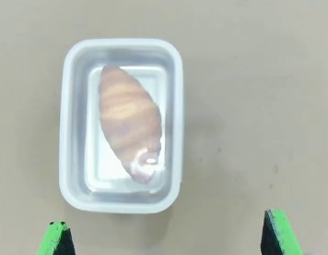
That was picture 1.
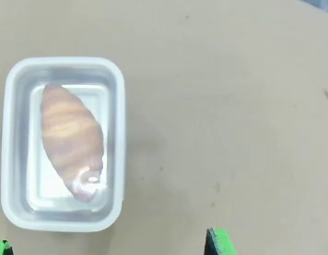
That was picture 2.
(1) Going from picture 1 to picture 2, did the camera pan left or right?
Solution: right
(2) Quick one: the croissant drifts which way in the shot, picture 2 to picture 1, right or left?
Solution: right
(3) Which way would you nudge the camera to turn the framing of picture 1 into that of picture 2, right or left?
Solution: right
